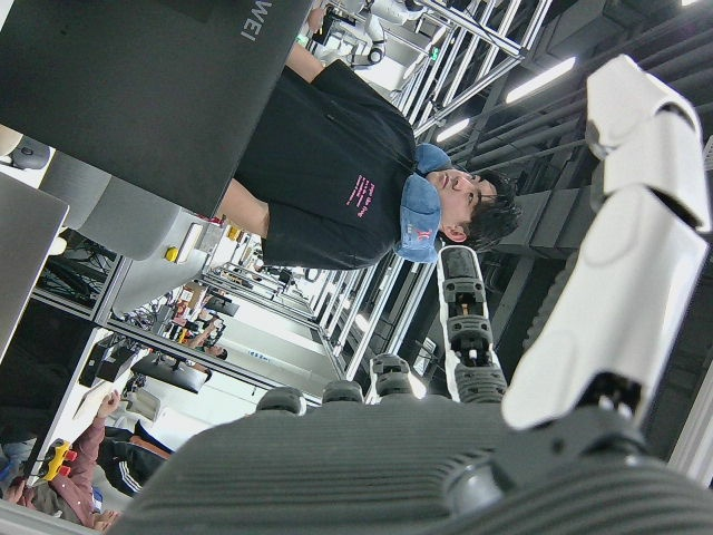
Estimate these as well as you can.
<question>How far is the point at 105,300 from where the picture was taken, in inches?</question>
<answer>79.5 in</answer>
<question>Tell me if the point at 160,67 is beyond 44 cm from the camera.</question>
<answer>Yep</answer>
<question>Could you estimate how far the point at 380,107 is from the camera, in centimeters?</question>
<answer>131.1 cm</answer>
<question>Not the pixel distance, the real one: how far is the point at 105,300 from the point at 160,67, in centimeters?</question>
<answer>164.3 cm</answer>
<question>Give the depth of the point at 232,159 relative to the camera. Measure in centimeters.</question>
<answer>61.5 cm</answer>
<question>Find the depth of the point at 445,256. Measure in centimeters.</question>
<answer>22.2 cm</answer>
